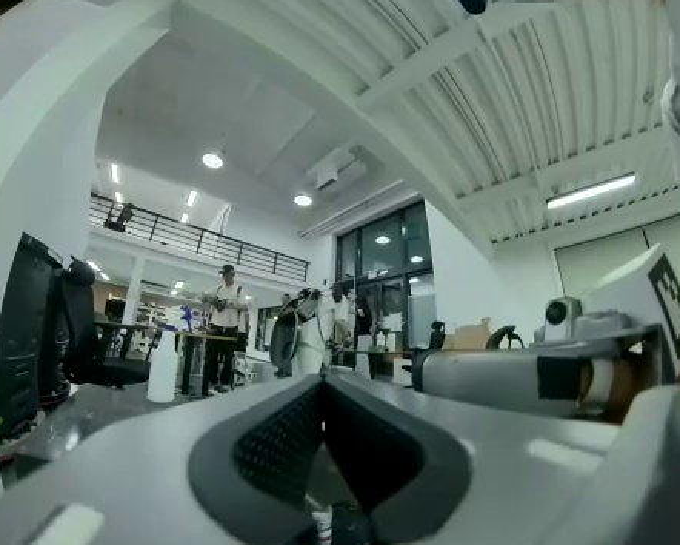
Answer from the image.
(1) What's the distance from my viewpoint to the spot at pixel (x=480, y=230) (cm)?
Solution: About 331.8 cm.
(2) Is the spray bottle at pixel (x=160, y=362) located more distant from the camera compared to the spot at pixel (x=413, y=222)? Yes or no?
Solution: No.
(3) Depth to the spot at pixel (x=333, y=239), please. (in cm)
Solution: About 743.9 cm.
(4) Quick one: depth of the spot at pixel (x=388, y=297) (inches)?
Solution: About 232.4 in.
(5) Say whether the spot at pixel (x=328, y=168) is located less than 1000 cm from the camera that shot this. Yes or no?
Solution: Yes.
